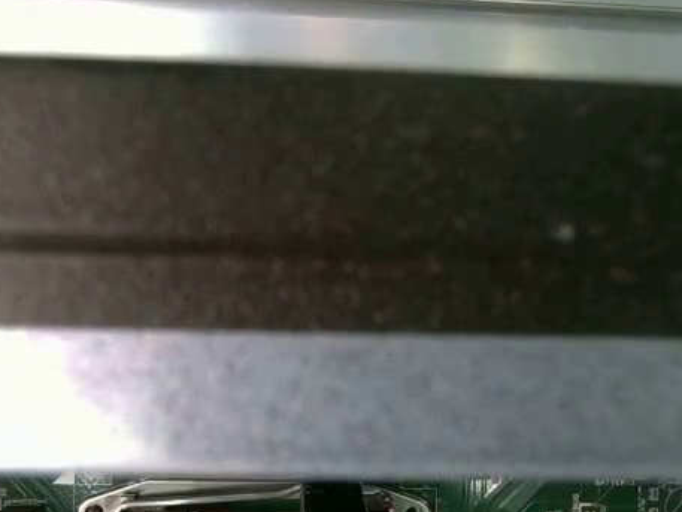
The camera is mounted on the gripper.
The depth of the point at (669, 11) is 8.4 inches.
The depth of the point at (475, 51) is 8.2 inches.
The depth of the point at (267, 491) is 6.7 inches.
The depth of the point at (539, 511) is 7.0 inches.
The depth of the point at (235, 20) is 8.0 inches.
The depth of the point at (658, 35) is 8.4 inches.
